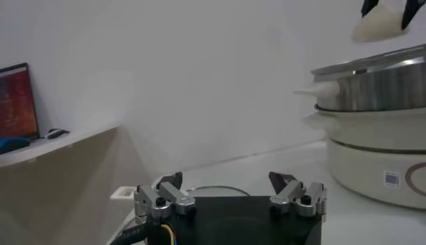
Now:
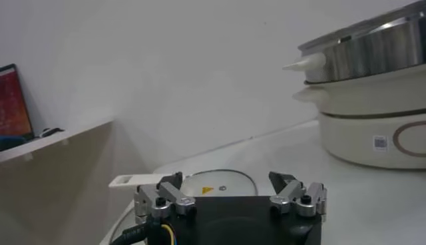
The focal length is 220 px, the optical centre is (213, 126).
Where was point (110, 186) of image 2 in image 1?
[111, 197]
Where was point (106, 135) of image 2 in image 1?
[110, 141]
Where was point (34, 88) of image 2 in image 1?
[43, 88]
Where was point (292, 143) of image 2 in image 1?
[297, 164]
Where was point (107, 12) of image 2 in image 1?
[122, 20]
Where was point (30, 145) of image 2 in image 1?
[35, 150]
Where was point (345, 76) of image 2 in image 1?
[359, 107]
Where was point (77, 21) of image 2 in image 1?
[92, 26]
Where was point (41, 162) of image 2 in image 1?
[43, 161]
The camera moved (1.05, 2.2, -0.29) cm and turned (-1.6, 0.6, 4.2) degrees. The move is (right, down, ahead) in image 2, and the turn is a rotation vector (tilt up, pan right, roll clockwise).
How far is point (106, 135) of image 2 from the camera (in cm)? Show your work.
Match in image 1: (110, 141)
Lens distortion: small
Without the rotation = (110, 141) rotated by (1.6, -0.6, -4.2) degrees = (109, 143)
Shift in y = 143 − 135 = 8 px, too small to triangulate
Depth ≈ 74.1 cm
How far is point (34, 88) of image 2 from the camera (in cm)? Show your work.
Match in image 1: (43, 88)
Lens distortion: small
Without the rotation = (43, 88) rotated by (1.6, -0.6, -4.2) degrees = (36, 94)
Shift in y = 94 − 88 = 6 px, too small to triangulate
Depth ≈ 71.8 cm
